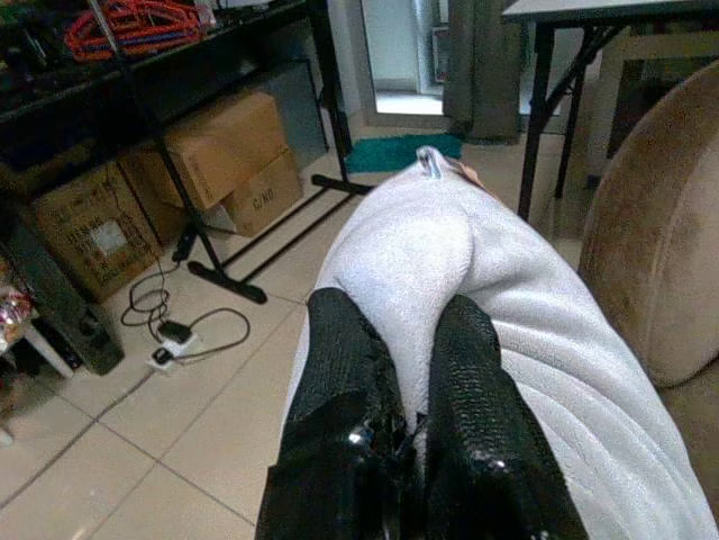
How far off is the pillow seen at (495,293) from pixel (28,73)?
139.8 centimeters

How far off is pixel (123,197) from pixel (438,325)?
153.7 centimeters

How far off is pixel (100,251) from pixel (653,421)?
153.6 centimeters

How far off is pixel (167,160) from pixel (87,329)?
48.2 centimeters

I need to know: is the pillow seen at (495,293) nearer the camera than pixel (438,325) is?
Nope

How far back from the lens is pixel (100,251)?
137.8 centimeters

